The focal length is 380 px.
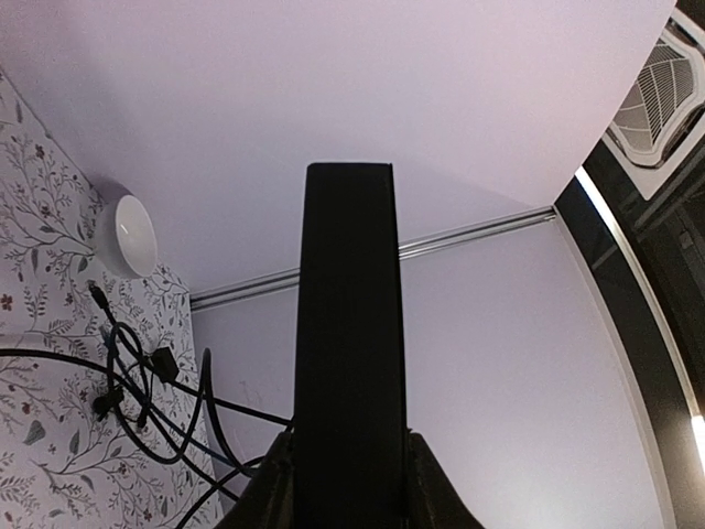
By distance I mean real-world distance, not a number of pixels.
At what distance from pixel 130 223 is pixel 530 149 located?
0.714 metres

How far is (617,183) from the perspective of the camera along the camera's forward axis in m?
1.981

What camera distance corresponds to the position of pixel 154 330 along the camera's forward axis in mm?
571

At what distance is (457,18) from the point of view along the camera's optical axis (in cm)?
38.3

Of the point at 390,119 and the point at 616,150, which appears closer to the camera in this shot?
the point at 390,119

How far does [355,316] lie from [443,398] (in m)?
0.735

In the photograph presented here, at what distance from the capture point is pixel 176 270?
0.724 meters

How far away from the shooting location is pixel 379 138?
1.797ft

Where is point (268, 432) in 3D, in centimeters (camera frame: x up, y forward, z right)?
(-35.9, 71.0, -16.8)

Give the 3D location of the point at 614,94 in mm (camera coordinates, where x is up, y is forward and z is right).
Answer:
(311, 541, 500)

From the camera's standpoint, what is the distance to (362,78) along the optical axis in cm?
44.2

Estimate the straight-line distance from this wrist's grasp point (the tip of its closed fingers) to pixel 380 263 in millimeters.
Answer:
51

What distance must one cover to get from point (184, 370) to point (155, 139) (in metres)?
0.431

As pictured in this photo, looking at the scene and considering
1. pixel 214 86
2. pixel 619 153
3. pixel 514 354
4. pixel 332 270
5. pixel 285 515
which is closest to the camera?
pixel 285 515

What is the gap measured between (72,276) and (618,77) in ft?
2.959

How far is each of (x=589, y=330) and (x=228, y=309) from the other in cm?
88.4

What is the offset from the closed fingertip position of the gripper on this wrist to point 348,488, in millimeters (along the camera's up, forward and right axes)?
(1, -21, 0)

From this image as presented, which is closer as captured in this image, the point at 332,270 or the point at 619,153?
the point at 332,270

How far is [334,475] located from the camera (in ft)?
0.243

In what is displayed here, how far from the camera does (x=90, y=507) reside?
268mm

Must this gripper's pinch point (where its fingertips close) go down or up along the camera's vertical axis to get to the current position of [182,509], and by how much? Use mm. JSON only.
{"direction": "down", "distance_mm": 329}

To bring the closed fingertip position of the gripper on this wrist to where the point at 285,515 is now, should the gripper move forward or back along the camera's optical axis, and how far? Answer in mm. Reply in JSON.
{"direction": "back", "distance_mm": 26}

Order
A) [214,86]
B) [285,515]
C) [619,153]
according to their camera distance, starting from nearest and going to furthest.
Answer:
[285,515], [214,86], [619,153]

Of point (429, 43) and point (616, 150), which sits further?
point (616, 150)

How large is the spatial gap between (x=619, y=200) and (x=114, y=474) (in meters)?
2.688

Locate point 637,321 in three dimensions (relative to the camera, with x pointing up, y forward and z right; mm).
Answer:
(-410, 1953, 1899)

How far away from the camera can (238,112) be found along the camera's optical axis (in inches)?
17.28
